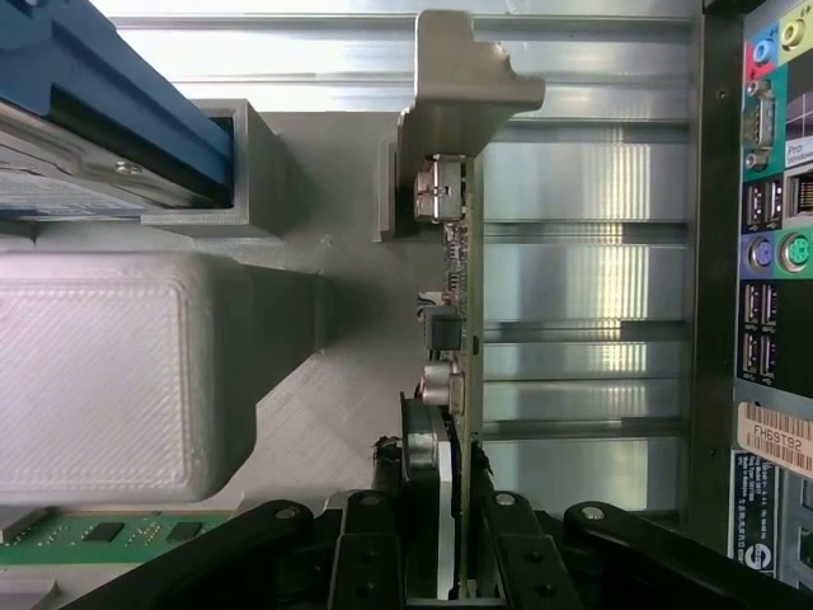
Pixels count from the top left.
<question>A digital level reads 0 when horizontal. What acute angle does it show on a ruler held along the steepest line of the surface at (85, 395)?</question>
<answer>~3°</answer>
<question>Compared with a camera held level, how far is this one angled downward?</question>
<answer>~86°</answer>
